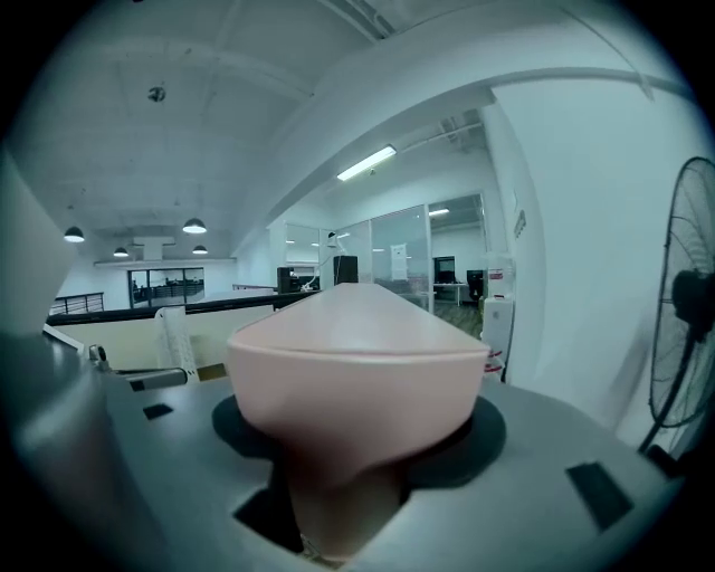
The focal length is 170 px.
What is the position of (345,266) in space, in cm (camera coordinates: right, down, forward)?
(-10.4, -11.9, 135.3)

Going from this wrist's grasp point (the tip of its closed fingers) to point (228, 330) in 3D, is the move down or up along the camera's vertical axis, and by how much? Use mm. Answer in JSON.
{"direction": "down", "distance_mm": 179}

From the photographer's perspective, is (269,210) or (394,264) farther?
(394,264)

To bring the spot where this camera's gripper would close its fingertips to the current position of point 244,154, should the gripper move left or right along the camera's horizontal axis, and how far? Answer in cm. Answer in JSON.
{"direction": "left", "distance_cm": 219.5}

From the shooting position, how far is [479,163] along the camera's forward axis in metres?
1.967

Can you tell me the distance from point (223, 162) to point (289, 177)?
89.11 inches

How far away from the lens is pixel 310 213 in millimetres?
3796

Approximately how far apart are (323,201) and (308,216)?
1.978 feet

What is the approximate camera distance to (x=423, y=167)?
256.6cm

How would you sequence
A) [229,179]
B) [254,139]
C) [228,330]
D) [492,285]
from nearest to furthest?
[228,330] < [492,285] < [254,139] < [229,179]

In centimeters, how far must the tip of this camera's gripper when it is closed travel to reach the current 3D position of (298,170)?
211.3

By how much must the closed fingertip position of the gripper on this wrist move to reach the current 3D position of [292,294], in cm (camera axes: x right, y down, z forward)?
(-39.1, 2.6, 86.4)

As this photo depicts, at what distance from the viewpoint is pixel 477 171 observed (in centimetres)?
201.7

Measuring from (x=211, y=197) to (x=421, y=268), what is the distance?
545.0cm

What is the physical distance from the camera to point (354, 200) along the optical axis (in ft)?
12.111

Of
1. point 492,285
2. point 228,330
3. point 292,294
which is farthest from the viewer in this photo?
point 492,285

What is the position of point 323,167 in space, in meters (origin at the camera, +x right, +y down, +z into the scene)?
(-0.328, -1.065, 1.385)

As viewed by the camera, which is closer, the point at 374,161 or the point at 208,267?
the point at 374,161

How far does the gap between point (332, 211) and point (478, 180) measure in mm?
3350

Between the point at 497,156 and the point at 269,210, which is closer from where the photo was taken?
the point at 497,156

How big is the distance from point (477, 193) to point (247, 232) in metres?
4.447

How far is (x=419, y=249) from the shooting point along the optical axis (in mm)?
2819

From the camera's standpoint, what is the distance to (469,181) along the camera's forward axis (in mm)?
2130

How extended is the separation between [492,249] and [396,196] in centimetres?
194.0

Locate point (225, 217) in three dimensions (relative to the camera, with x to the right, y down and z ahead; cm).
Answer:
(-440.6, -210.9, 453.2)

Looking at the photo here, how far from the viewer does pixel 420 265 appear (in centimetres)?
282.9

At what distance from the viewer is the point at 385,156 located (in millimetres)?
2156
